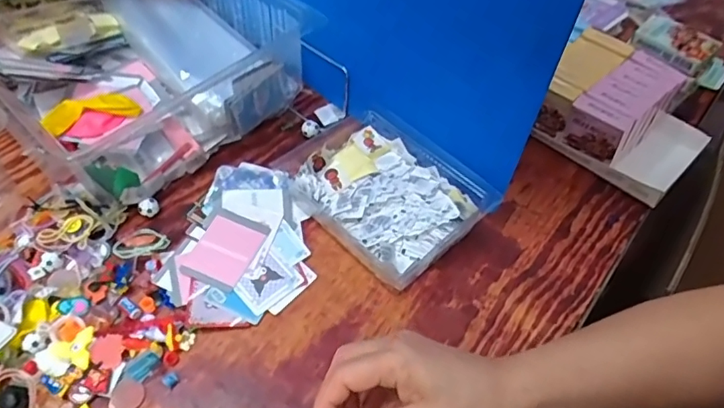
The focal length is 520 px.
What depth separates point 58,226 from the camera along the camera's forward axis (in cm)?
55.8

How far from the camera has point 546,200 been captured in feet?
2.07

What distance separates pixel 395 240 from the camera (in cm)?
56.7

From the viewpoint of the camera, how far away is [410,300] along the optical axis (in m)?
0.55

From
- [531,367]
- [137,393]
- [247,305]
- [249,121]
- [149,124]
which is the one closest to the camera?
[531,367]

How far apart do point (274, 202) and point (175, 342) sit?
7.67 inches

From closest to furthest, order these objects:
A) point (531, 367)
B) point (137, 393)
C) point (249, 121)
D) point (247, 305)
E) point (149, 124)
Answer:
1. point (531, 367)
2. point (137, 393)
3. point (247, 305)
4. point (149, 124)
5. point (249, 121)

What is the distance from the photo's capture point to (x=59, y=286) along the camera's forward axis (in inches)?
20.97

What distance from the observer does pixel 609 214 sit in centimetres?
61.5

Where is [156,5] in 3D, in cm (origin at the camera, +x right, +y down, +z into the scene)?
(-30.3, -29.3, 76.5)

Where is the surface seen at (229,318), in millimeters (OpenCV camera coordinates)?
(-134, 115, 523)

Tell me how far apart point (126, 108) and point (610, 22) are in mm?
715

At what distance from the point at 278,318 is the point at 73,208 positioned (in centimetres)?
26.0

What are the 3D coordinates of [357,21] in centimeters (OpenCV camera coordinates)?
(-0.5, -20.9, 59.2)

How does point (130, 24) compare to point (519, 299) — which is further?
point (130, 24)

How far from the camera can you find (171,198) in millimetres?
632

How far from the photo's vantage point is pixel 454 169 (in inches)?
23.08

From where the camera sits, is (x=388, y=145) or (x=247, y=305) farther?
(x=388, y=145)

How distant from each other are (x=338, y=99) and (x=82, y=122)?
12.61 inches

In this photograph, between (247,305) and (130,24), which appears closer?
(247,305)

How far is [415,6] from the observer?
0.50 meters

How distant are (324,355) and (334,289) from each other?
0.07 meters

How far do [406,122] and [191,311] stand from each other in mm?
330
